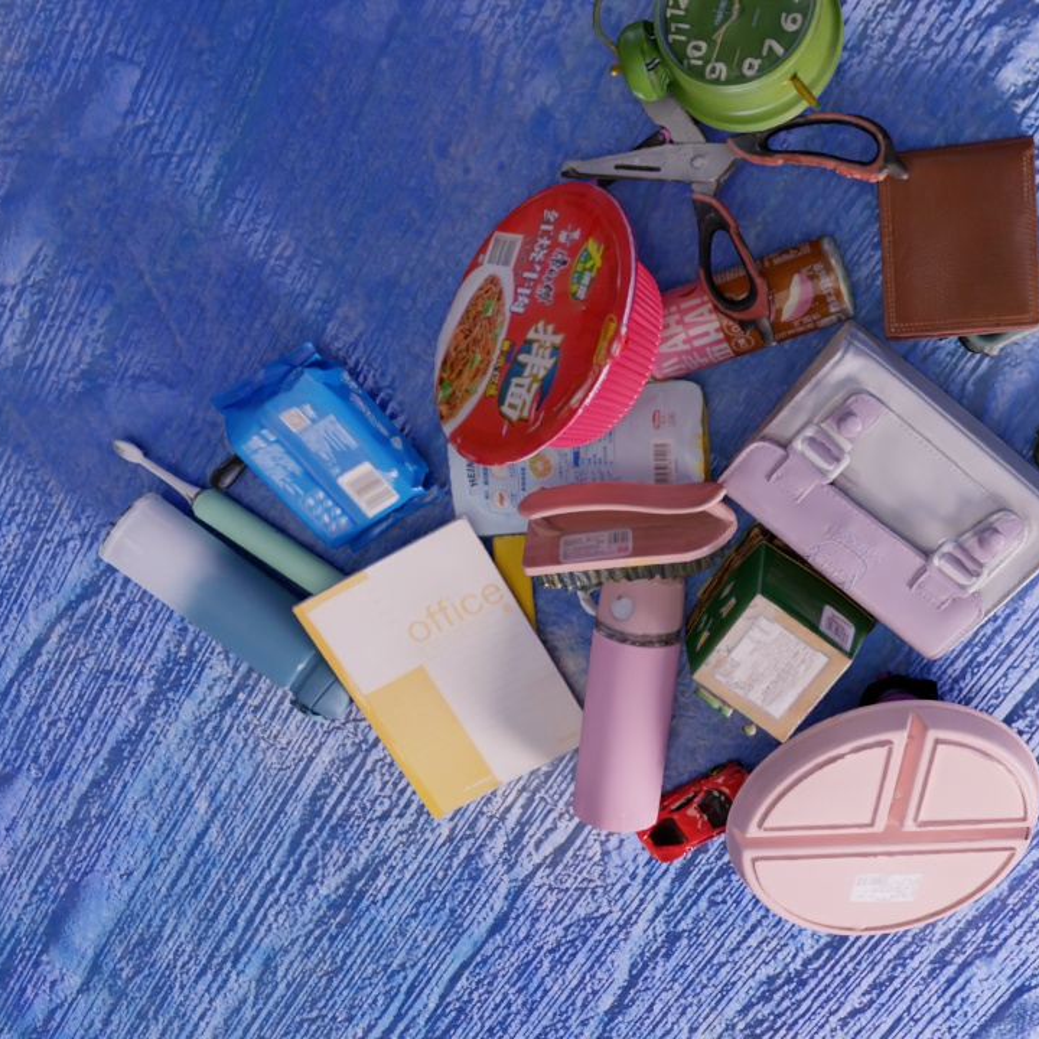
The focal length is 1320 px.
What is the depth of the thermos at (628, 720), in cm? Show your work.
Edges: (644, 578), (613, 832)
True size across the line of sight ≈ 18.8 cm
Size in pixels = √((644 - 613)² + (832 - 578)²) = 256 px
Distance from the camera = focal length × true size / size in pixels = 1320 × 18.8 / 256 = 96.9 cm
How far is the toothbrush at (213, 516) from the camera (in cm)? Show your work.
Edges: (113, 441), (330, 586)
True size across the line of sight ≈ 19.8 cm
Size in pixels = √((330 - 113)² + (586 - 441)²) = 261 px
Distance from the camera = focal length × true size / size in pixels = 1320 × 19.8 / 261 = 100.1 cm
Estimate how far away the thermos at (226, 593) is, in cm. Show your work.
Edges: (114, 524), (351, 703)
True size across the line of sight ≈ 22.7 cm
Size in pixels = √((351 - 114)² + (703 - 524)²) = 297 px
Distance from the camera = focal length × true size / size in pixels = 1320 × 22.7 / 297 = 100.9 cm
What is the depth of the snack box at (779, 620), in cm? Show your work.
Edges: (817, 573), (713, 707)
True size across the line of sight ≈ 11.8 cm
Size in pixels = √((817 - 713)² + (707 - 573)²) = 170 px
Distance from the camera = focal length × true size / size in pixels = 1320 × 11.8 / 170 = 91.6 cm
